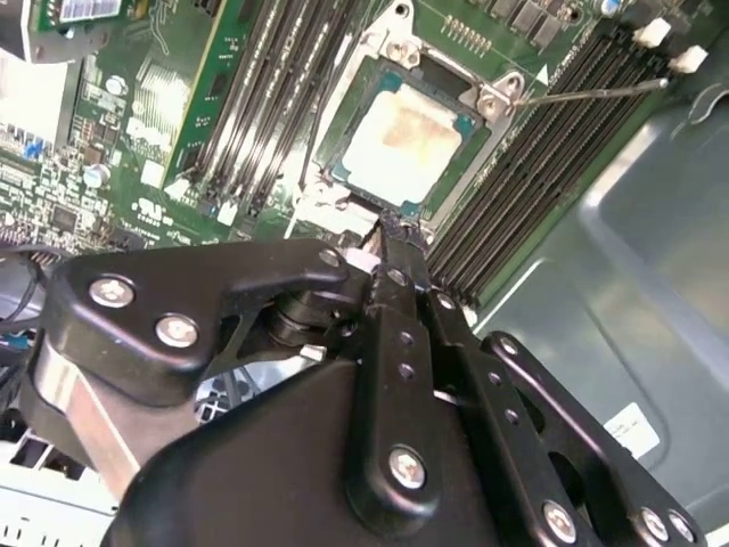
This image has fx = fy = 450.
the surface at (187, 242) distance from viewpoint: 23.5 cm
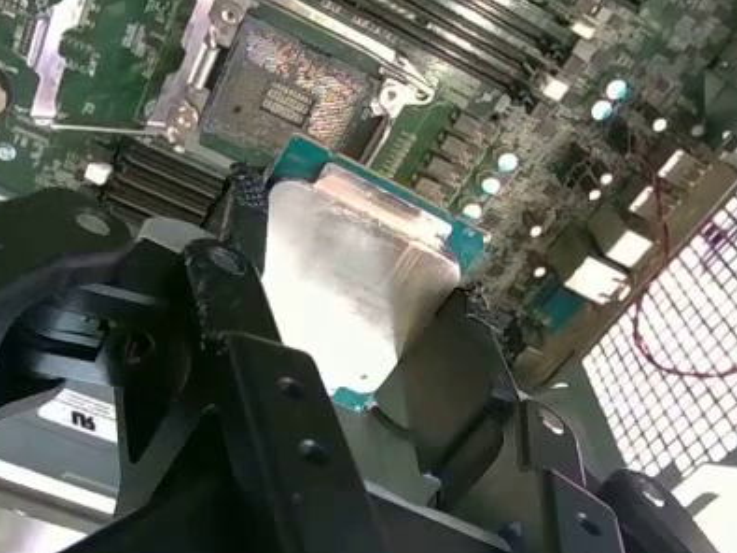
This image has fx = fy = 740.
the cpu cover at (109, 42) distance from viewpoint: 28.5 cm
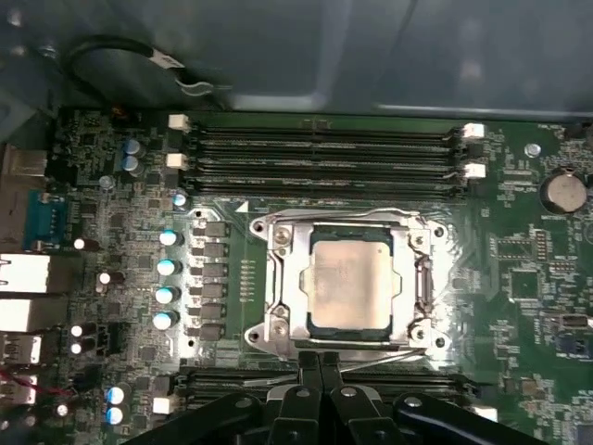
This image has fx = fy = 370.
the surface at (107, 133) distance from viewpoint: 19.7 cm
